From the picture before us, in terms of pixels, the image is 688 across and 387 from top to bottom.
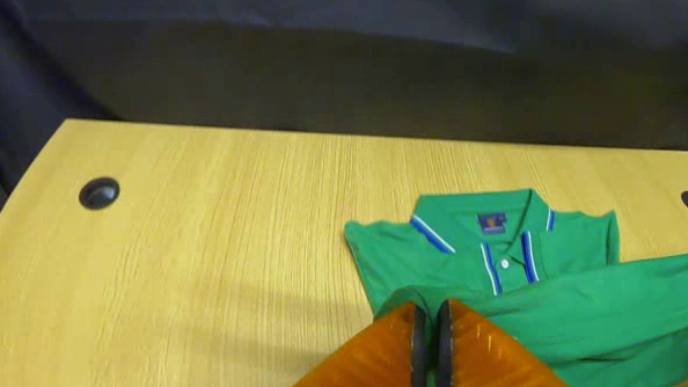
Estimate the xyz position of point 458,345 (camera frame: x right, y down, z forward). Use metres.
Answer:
(0.033, 0.056, 0.106)

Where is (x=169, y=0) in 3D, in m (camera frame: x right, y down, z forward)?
(-0.182, -0.195, 0.282)

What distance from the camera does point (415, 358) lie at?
0.335ft

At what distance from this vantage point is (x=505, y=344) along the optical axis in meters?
0.10

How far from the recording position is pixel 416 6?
0.29 m

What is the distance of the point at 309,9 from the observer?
11.61 inches

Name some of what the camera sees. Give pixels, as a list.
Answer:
- shirt (620, 311)
- table (168, 299)

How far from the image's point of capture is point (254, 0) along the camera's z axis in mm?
286

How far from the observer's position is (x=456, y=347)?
10.6 cm

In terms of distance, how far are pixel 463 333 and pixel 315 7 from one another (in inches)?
12.12

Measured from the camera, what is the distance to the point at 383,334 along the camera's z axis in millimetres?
120

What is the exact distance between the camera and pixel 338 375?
0.316 feet
